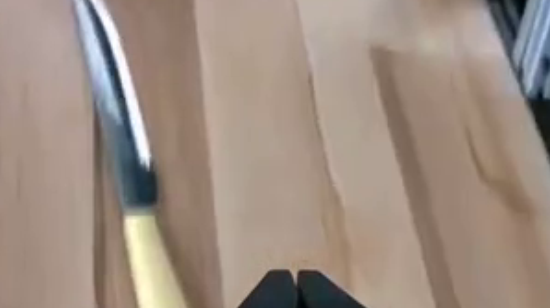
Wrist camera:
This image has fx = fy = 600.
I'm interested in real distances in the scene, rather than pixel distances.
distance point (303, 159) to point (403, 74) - 8.4 centimetres.
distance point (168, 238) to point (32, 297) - 4.9 centimetres.
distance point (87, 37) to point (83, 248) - 8.9 centimetres.
